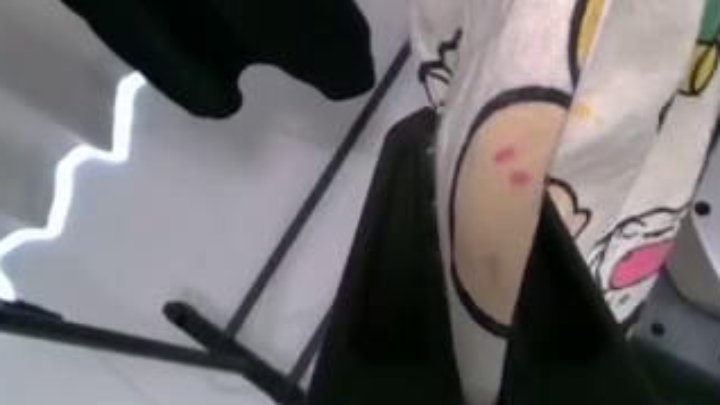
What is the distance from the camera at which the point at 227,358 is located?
45.68 inches

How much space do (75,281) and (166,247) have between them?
0.185 m

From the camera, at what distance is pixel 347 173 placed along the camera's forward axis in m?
1.319

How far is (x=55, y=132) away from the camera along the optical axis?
1447mm

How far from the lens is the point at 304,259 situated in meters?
1.299

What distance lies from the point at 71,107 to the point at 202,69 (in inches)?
26.26

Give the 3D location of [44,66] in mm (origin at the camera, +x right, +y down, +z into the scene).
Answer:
(-581, -251, 1364)

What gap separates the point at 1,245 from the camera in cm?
145.0

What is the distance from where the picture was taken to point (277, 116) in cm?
137.9

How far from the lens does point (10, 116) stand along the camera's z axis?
1.364m

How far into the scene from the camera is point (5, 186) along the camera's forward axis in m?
1.417

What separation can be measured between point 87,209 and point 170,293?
24.9cm

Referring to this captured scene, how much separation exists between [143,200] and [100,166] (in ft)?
0.401

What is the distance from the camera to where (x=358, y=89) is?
0.983m

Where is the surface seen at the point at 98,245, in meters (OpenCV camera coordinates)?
(-0.486, 0.079, 1.398)

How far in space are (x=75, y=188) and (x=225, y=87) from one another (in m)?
0.630

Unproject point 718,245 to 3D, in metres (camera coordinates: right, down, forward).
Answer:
(0.170, 0.020, 0.347)

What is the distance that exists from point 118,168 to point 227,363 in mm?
484
